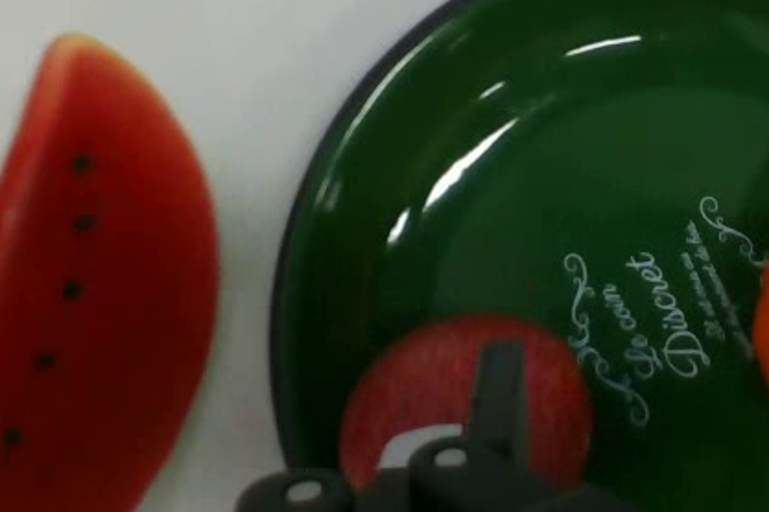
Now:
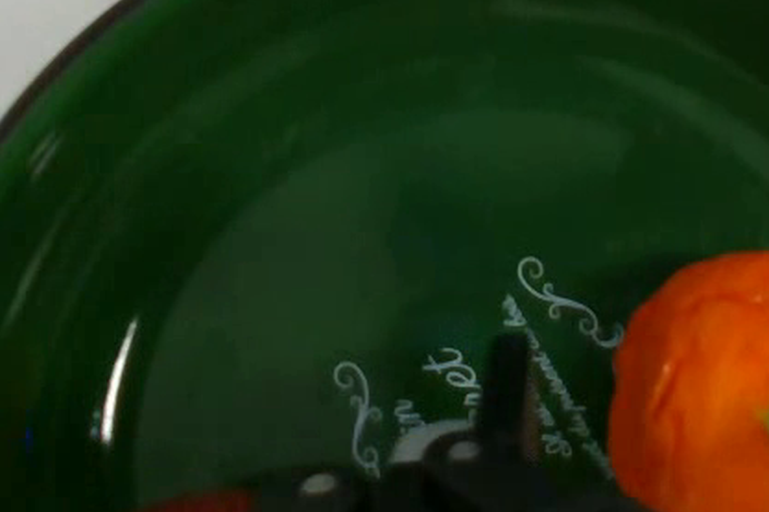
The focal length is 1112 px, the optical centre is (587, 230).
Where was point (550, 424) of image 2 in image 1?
[711, 314]
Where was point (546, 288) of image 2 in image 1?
[718, 219]
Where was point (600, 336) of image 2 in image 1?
[753, 257]
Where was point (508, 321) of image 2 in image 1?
[689, 239]
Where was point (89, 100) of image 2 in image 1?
[435, 53]
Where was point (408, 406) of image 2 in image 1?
[612, 289]
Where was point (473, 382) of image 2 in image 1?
[660, 278]
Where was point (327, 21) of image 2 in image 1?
[591, 18]
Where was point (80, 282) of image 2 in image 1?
[407, 176]
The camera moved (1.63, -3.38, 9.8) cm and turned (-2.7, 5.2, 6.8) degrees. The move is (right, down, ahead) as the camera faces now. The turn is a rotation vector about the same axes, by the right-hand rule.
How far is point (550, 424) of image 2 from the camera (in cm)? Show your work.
Match in image 1: (711, 314)
Lens distortion: small
Without the rotation = (711, 314) rotated by (2.7, -5.2, -6.8) degrees = (616, 252)
Disparity in y = 252 - 424 = -172 px
Pixels from centre = 252 - 230 = 22 px
Depth = (focal length * move down - pixels from centre * move ahead) / disparity = (1112 * (-3.38) - 22 * 9.8) / (-172) = (-3758.56 - 215.6) / (-172) = -3974.16 / (-172) = 23.1 cm
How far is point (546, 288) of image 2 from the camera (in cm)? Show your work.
Match in image 1: (718, 219)
Lens distortion: small
Without the rotation = (718, 219) rotated by (2.7, -5.2, -6.8) degrees = (612, 157)
Disparity in y = 157 - 288 = -131 px
Pixels from centre = 157 - 230 = -73 px
Depth = (focal length * move down - pixels from centre * move ahead) / disparity = (1112 * (-3.38) - (-73) * 9.8) / (-131) = (-3758.56 - (-715.4)) / (-131) = -3043.16 / (-131) = 23.2 cm
